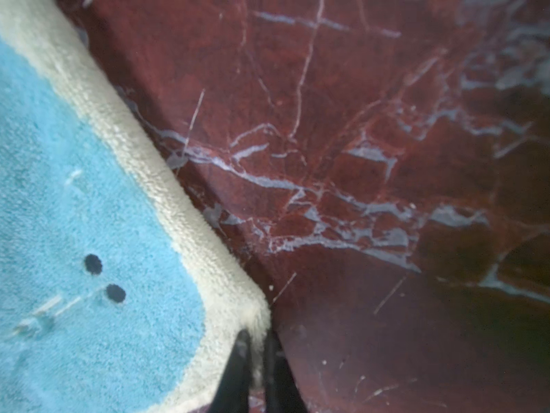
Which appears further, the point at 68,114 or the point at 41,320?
the point at 41,320

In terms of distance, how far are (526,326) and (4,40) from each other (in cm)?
20.1

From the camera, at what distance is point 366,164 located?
83 millimetres

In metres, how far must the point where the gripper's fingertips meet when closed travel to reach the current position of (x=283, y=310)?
0.017

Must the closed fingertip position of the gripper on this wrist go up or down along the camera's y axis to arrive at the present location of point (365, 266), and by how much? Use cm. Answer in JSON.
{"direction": "up", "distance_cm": 3.0}

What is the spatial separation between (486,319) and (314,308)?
64 millimetres

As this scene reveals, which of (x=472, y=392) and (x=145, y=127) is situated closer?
(x=145, y=127)

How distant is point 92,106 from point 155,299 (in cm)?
7.0

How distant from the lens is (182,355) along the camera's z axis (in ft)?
0.314

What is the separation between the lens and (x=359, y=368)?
0.339 ft

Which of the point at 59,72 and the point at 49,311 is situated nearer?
the point at 59,72

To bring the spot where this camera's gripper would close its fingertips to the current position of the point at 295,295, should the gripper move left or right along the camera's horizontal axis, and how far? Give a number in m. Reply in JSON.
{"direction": "right", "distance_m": 0.018}

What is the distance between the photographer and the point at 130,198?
78 mm

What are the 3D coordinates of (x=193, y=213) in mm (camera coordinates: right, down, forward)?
(-31, 3, 84)

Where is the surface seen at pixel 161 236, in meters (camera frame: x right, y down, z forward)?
(-0.042, 0.011, 0.083)

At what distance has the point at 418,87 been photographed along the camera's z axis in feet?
0.252

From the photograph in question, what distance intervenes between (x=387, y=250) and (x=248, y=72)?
7.6 centimetres

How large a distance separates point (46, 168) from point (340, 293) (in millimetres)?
118

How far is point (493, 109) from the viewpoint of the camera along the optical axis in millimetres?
78

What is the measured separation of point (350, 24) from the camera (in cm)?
7.3

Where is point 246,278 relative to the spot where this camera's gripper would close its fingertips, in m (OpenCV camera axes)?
(-0.002, -0.024, -0.002)

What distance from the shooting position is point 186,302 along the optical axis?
9.0 cm

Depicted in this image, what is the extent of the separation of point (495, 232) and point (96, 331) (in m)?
0.159

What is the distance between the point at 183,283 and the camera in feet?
0.289

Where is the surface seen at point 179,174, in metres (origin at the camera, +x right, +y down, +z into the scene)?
(-0.036, -0.011, 0.085)
